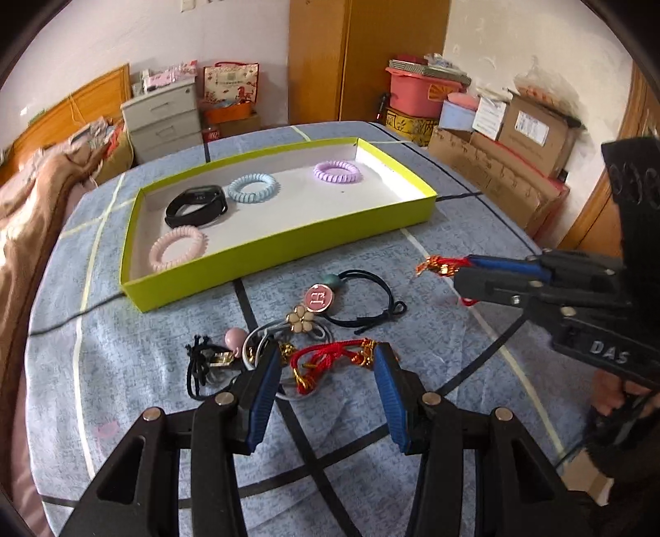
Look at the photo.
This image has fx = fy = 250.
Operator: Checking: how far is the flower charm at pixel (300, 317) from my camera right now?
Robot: 14.8 centimetres
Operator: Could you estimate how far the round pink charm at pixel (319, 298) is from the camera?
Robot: 16.7 centimetres
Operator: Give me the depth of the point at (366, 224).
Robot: 20.0 centimetres
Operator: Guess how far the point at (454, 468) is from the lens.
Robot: 4.6 centimetres
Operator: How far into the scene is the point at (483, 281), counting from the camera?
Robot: 11.7 centimetres
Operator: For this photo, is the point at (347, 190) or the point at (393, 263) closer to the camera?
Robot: the point at (393, 263)
